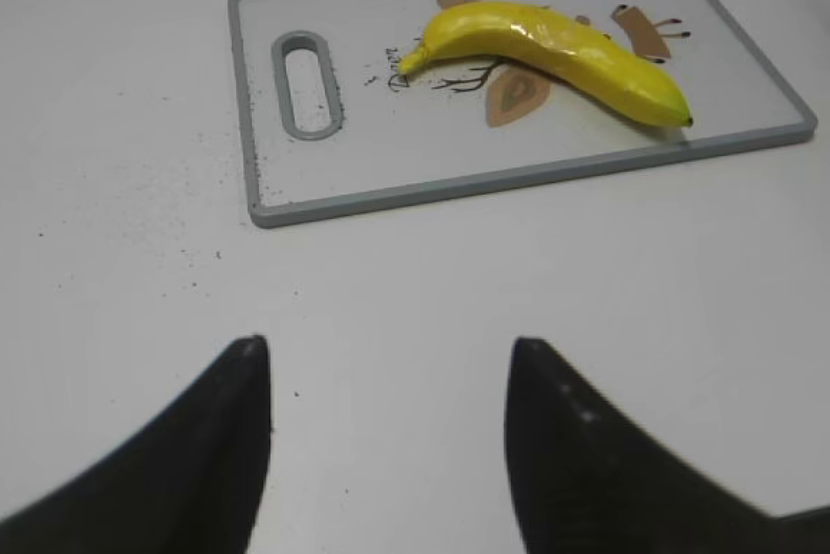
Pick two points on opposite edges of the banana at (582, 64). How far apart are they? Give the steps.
Physical size ≈ 16.4 cm
Edges: (423, 32), (676, 83)
Size in pixels = √((676 - 423)² + (83 - 32)²) = 258 px
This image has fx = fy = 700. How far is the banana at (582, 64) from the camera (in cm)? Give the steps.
Distance = focal length × physical size / size in pixels = 700 × 16.4 / 258 = 44.5 cm
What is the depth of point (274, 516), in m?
0.32
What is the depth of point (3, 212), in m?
0.43
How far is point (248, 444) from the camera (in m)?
0.10
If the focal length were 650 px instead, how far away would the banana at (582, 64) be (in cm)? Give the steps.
Distance = focal length × physical size / size in pixels = 650 × 16.4 / 258 = 41.3 cm
